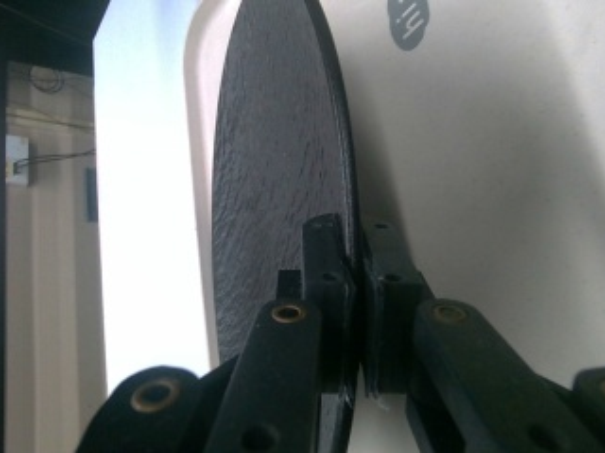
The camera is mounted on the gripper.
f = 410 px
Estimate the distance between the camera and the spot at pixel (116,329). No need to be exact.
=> It's roughly 19 in from the lens.
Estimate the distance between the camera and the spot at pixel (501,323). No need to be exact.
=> It's roughly 5 in from the lens.
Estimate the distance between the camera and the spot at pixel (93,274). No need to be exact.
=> It's roughly 58 in from the lens.
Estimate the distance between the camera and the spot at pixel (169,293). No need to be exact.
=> It's roughly 14 in from the lens.
